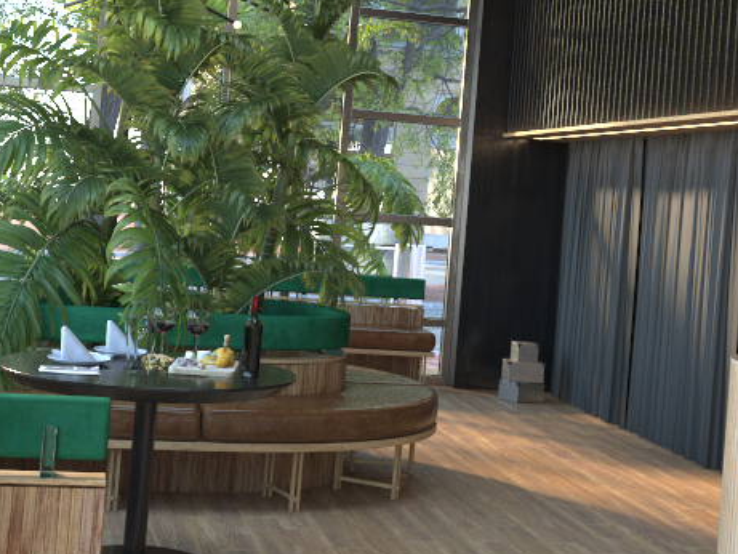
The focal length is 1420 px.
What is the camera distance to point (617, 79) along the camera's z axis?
9.04 meters

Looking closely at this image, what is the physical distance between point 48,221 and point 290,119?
1.37 meters

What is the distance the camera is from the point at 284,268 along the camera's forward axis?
7397 mm

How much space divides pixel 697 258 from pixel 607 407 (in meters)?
1.66

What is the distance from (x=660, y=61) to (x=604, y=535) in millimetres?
3121

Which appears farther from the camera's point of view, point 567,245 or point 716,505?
point 567,245

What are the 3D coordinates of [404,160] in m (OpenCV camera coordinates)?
(0.29, -0.94, 11.42)

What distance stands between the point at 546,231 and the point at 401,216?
1189 millimetres

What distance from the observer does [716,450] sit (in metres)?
8.48

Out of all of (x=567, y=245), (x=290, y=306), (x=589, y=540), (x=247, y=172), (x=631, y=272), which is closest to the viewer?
(x=589, y=540)

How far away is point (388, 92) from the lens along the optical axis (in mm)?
7141

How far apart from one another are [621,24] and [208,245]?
11.1 feet

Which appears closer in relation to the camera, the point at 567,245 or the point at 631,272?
the point at 631,272

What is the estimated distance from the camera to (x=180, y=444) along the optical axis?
20.8ft

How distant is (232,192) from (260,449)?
1.26 metres

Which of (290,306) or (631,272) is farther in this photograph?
(631,272)

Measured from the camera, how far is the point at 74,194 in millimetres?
6674

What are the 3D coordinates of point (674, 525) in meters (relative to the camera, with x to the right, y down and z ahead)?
(1.46, 1.18, 6.84)

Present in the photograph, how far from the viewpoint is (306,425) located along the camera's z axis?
6508 millimetres

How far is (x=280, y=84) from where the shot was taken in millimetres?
7579

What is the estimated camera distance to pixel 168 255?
22.1 ft

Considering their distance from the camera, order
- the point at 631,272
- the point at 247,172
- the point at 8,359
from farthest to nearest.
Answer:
the point at 631,272, the point at 247,172, the point at 8,359

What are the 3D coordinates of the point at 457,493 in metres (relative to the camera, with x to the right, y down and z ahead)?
(0.45, 1.08, 7.25)
